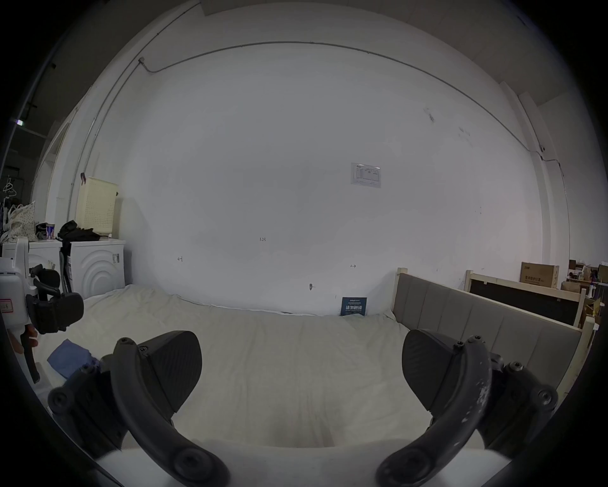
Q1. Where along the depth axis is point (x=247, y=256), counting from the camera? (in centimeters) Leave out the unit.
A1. 115.7

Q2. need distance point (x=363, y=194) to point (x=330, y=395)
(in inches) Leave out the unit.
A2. 45.5

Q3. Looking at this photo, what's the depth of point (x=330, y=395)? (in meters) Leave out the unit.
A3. 0.416

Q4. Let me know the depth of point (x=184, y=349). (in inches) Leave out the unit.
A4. 2.7

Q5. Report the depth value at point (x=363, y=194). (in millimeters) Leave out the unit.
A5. 1175

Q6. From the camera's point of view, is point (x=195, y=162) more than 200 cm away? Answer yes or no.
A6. no

